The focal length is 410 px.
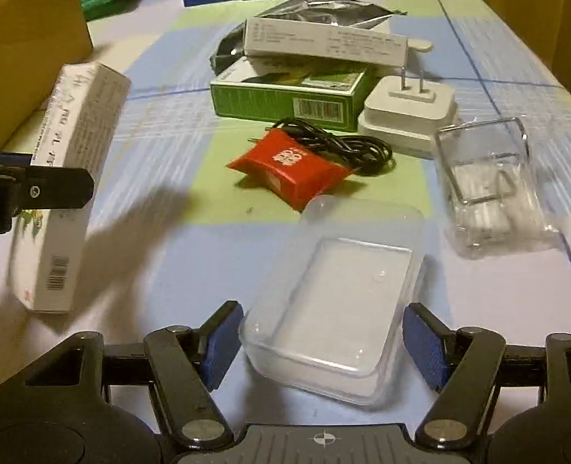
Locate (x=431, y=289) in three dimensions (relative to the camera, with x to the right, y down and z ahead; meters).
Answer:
(0.068, 0.028, 0.184)

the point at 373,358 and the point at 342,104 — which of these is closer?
the point at 373,358

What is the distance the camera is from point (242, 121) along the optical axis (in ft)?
1.017

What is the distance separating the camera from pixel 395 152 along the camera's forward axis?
260 mm

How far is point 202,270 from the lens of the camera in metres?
0.210

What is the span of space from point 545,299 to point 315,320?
0.369 feet

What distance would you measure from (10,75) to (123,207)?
9.58 inches

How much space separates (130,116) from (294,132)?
17.1cm

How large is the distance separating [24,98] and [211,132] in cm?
24.4

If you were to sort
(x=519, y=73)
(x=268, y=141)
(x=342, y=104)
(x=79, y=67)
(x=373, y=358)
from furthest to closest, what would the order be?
1. (x=519, y=73)
2. (x=342, y=104)
3. (x=268, y=141)
4. (x=79, y=67)
5. (x=373, y=358)

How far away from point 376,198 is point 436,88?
10.1cm

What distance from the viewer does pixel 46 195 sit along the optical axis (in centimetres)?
15.1

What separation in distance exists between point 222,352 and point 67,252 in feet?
0.378

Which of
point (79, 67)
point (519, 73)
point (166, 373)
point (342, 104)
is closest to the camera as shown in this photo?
point (166, 373)

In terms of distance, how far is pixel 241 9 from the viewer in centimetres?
51.2

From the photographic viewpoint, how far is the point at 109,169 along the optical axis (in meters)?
0.286

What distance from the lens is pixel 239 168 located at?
24.3 cm

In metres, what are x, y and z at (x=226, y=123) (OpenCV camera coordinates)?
(-0.047, -0.083, 0.311)

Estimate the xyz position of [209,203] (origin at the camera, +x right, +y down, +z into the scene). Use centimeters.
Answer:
(-4.6, -1.7, 24.6)

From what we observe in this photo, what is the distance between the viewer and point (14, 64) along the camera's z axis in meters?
0.336

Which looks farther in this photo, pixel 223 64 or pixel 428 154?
pixel 223 64

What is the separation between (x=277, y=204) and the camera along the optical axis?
239 mm

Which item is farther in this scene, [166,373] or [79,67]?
[79,67]
